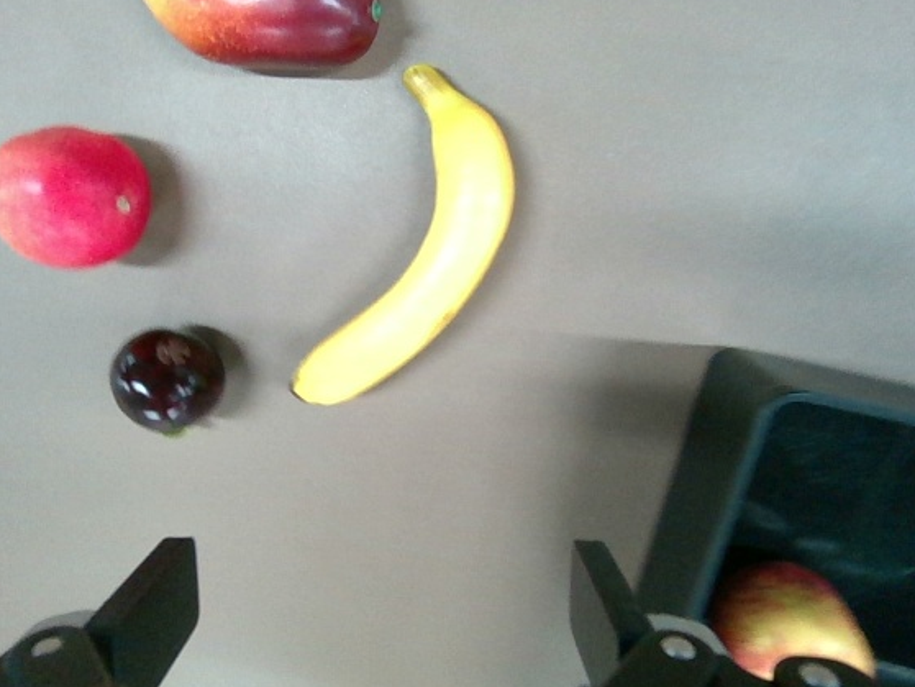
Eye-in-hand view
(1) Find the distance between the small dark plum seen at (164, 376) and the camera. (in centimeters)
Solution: 34.4 centimeters.
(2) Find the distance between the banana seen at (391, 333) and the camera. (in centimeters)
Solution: 33.1 centimeters.
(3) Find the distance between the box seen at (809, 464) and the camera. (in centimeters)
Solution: 34.6 centimeters.
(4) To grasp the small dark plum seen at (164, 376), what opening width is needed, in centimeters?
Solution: 5.8 centimeters.
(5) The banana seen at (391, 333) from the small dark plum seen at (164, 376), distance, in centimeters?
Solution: 12.7 centimeters.
